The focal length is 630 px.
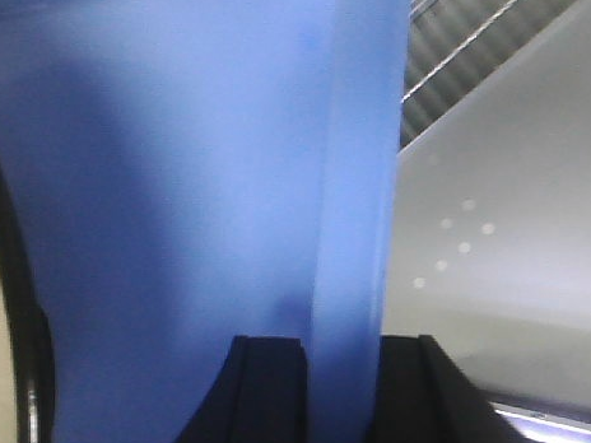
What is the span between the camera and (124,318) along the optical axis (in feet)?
0.59

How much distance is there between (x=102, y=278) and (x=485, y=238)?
954 mm

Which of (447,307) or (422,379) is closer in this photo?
(422,379)

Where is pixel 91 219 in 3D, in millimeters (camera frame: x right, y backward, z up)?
(-58, -185, 1)

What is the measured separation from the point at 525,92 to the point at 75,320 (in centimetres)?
98.3

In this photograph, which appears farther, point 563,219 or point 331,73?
point 563,219

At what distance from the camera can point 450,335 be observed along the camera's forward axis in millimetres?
1093

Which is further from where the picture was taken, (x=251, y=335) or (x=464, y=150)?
(x=464, y=150)

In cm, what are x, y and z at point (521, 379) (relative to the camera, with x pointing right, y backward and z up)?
(37.4, -102.9, -26.3)

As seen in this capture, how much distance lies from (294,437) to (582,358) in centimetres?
102.2

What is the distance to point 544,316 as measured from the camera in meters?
1.01

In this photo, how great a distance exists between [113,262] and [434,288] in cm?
97.8

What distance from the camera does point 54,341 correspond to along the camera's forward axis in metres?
0.17

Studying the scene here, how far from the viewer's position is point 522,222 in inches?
40.40

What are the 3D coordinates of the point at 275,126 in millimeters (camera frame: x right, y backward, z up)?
(-5, -169, 26)

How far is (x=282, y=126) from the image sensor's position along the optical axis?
0.17 meters

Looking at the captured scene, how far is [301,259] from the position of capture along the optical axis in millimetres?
164

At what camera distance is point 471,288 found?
1.07 meters

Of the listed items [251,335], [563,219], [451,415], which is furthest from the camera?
[563,219]

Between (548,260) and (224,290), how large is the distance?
940 millimetres

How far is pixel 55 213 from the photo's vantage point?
0.19 m

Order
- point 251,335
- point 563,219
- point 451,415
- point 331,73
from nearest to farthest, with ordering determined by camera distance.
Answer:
point 451,415 < point 331,73 < point 251,335 < point 563,219

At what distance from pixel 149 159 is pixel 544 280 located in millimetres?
948
